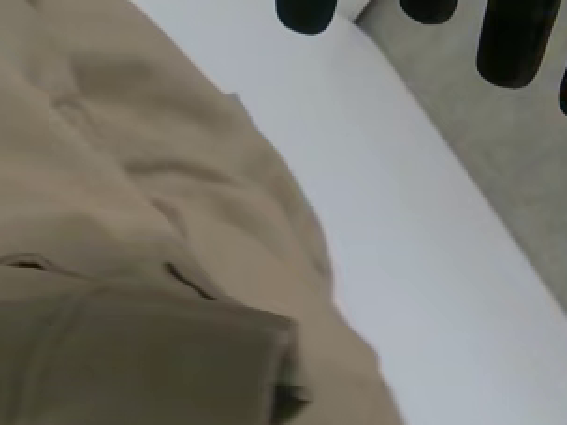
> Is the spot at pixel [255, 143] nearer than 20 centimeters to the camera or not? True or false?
false
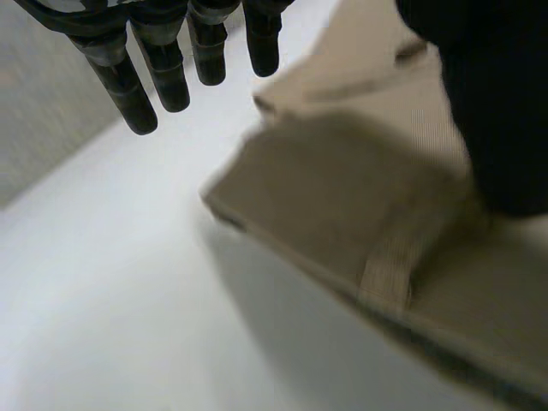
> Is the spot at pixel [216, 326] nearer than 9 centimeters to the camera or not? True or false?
false
